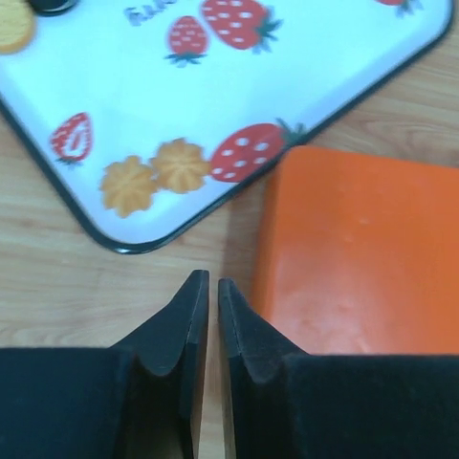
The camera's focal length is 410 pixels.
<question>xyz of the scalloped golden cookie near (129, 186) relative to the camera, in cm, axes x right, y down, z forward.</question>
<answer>(-6.3, -3.5, 30.9)</answer>
